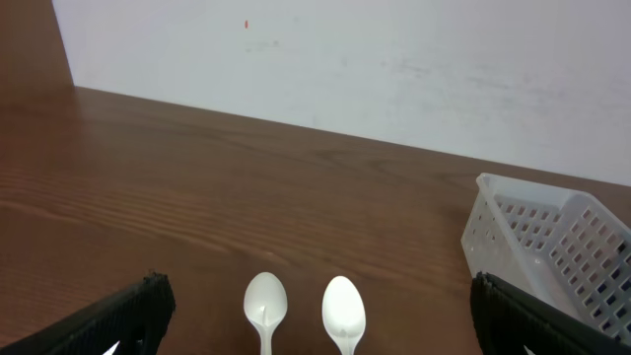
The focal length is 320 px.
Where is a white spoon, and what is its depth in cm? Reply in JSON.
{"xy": [266, 296], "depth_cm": 28.0}
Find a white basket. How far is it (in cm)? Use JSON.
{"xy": [546, 238], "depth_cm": 37.7}
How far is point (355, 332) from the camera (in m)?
0.260
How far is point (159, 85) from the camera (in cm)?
61.3
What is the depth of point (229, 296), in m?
0.284
